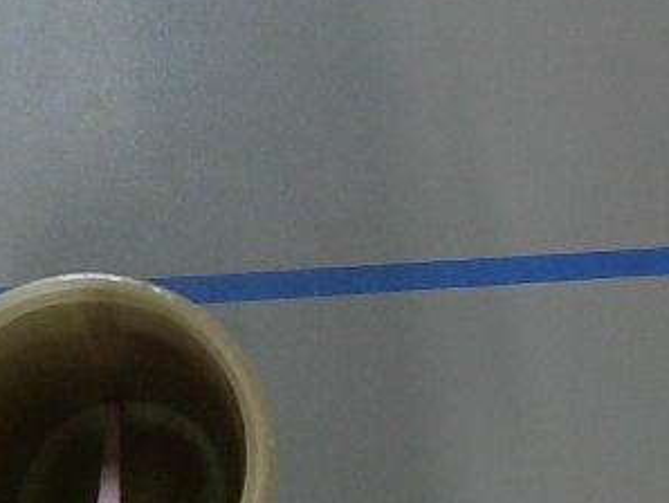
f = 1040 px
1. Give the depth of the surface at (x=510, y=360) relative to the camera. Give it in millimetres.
~361 millimetres
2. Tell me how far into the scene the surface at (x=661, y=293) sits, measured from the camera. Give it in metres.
~0.374 metres
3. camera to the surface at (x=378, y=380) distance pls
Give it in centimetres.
~35.3 centimetres
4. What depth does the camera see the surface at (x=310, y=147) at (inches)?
~14.8 inches
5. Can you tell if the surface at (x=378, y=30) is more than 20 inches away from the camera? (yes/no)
No
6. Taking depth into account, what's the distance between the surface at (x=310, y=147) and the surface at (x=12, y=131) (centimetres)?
~10.7 centimetres
